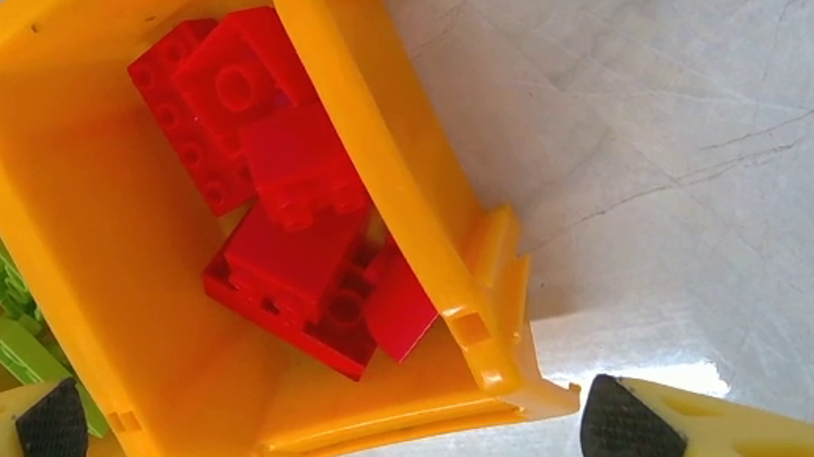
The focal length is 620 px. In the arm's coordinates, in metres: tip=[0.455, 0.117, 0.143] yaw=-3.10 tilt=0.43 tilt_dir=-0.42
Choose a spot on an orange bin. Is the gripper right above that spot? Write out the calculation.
Orange bin: pixel (24, 137)
Going straight down, the gripper lands at: (420, 273)
Offset right in the image ≈ -0.126 m
Offset up in the image ≈ 0.022 m
Image right, in the arm's axes = (cos(yaw), sin(yaw)) = (cos(-3.10), sin(-3.10)) = (-0.999, -0.042)
Image up, in the arm's axes = (-sin(yaw), cos(yaw)) = (0.042, -0.999)
Move = offset right · image right + offset up · image up = -0.126 · (-0.999, -0.042) + 0.022 · (0.042, -0.999) = (0.127, -0.017) m
New position = tip + move = (0.455, 0.117) + (0.127, -0.017) = (0.582, 0.100) m
Length of the move = √(0.127² + (-0.017)²) = 0.128 m
Lined up (within 0.02 m)? 0.128 ≥ 0.02, so no
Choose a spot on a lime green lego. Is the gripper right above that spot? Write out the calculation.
Lime green lego: pixel (10, 343)
Going straight down, the gripper lands at: (420, 273)
Offset right in the image ≈ -0.159 m
Offset up in the image ≈ -0.060 m
Image right, in the arm's axes = (cos(yaw), sin(yaw)) = (cos(-3.10), sin(-3.10)) = (-0.999, -0.042)
Image up, in the arm's axes = (-sin(yaw), cos(yaw)) = (0.042, -0.999)
Move = offset right · image right + offset up · image up = -0.159 · (-0.999, -0.042) + (-0.060) · (0.042, -0.999) = (0.156, 0.067) m
New position = tip + move = (0.455, 0.117) + (0.156, 0.067) = (0.611, 0.184) m
Length of the move = √(0.156² + 0.067²) = 0.170 m
Lined up (within 0.02 m)? 0.170 ≥ 0.02, so no
